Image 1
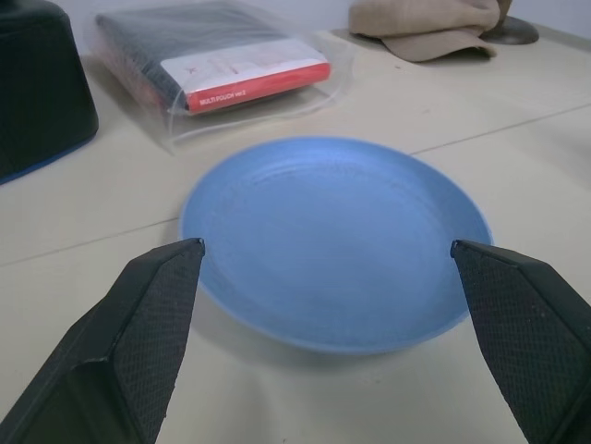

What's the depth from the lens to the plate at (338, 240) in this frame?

244 mm

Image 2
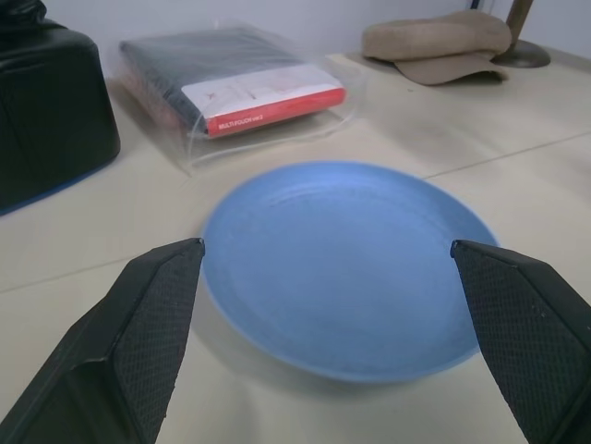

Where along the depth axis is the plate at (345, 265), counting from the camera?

246 mm

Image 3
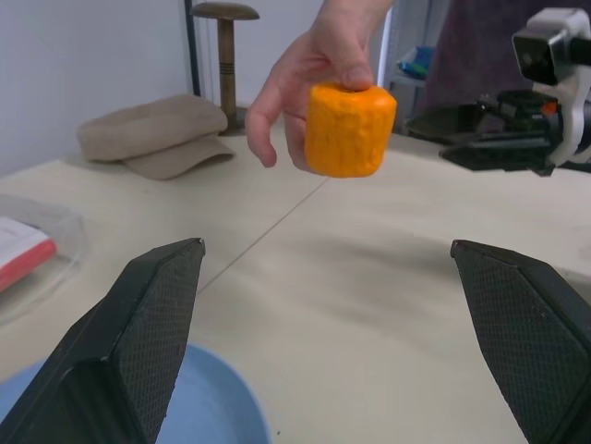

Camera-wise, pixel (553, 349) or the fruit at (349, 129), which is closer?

pixel (553, 349)

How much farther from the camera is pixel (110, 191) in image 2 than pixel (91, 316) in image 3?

256 mm

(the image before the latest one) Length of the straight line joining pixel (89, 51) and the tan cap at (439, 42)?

464 mm

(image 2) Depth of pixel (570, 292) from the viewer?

68 mm

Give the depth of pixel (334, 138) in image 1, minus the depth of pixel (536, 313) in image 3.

241 mm

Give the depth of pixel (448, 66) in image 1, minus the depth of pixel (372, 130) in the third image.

310 mm

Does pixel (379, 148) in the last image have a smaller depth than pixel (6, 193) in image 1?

yes

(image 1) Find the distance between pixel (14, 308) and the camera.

202 mm

